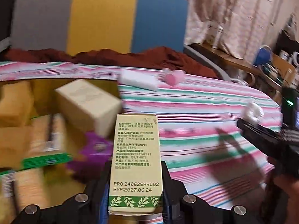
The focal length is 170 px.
The estimated width of the tall cream printed carton seen at (135,163) is thirty millimetres.
